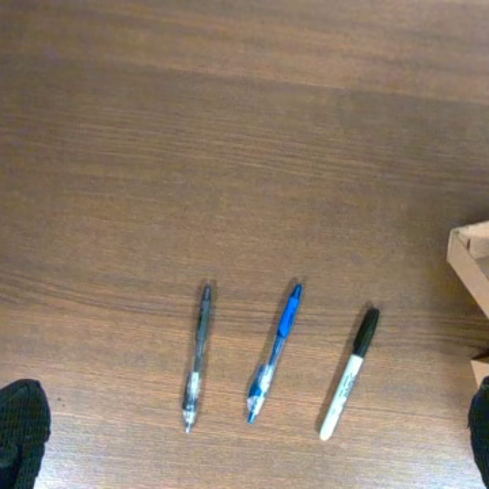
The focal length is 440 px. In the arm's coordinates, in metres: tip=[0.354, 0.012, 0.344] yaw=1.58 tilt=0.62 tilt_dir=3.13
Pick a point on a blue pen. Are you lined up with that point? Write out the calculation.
Blue pen: at (258, 391)
Going straight down, the gripper lands at: (259, 335)
Error right in the image ≈ 0.000 m
Error up in the image ≈ -0.054 m
Image right, in the arm's axes = (cos(yaw), sin(yaw)) = (cos(1.58), sin(1.58)) = (-0.009, 1.000)
Image up, in the arm's axes = (-sin(yaw), cos(yaw)) = (-1.000, -0.009)
Move = error right · image right + error up · image up = 0.000 · (-0.009, 1.000) + (-0.054) · (-1.000, -0.009) = (0.054, 0.000) m
Target = tip + move = (0.354, 0.012) + (0.054, 0.000) = (0.408, 0.012) m
Length of the move = √(0.054² + 0.000²) = 0.054 m
Lined up (within 0.02 m)? 0.054 ≥ 0.02, so no
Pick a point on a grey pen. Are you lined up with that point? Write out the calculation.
Grey pen: at (196, 375)
Going straight down, the gripper lands at: (259, 335)
Error right in the image ≈ -0.062 m
Error up in the image ≈ -0.038 m
Image right, in the arm's axes = (cos(yaw), sin(yaw)) = (cos(1.58), sin(1.58)) = (-0.009, 1.000)
Image up, in the arm's axes = (-sin(yaw), cos(yaw)) = (-1.000, -0.009)
Move = error right · image right + error up · image up = -0.062 · (-0.009, 1.000) + (-0.038) · (-1.000, -0.009) = (0.039, -0.062) m
Target = tip + move = (0.354, 0.012) + (0.039, -0.062) = (0.393, -0.050) m
Length of the move = √(0.039² + (-0.062)²) = 0.073 m
Lined up (within 0.02 m)? 0.073 ≥ 0.02, so no
